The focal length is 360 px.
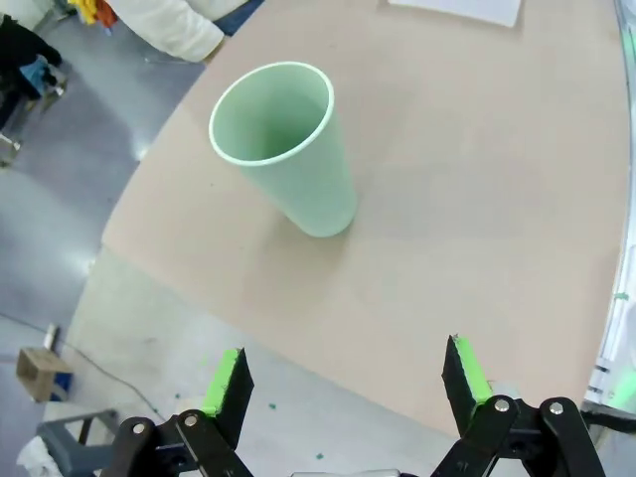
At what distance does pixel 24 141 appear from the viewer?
2.348 m

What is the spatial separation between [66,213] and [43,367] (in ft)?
3.206

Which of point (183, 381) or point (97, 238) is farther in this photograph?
point (97, 238)

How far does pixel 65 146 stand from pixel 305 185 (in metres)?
2.720

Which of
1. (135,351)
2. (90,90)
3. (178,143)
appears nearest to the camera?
(178,143)

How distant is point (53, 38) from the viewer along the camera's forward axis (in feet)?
10.255

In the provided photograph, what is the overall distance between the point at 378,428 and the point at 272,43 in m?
1.173

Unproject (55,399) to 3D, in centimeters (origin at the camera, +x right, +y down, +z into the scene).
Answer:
(-140.2, 74.5, 138.2)

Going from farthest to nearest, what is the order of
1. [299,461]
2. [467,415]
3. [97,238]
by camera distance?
1. [97,238]
2. [299,461]
3. [467,415]

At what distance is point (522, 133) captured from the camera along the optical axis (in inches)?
13.45

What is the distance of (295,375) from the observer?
1.272 meters

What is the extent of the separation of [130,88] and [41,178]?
0.969 metres

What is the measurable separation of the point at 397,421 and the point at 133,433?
121.6cm

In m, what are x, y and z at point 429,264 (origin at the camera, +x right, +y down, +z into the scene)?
(0.098, 0.008, 0.327)

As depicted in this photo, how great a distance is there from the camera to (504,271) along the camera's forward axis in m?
0.307

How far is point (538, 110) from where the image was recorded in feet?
1.130

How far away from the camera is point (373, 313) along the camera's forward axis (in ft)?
1.070

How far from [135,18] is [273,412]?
1.279m

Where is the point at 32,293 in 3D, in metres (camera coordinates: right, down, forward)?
(-1.844, 0.235, 1.720)

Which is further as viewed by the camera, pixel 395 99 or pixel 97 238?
pixel 97 238

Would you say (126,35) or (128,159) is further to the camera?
(126,35)

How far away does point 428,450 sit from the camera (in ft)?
3.550

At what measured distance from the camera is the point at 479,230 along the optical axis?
324mm
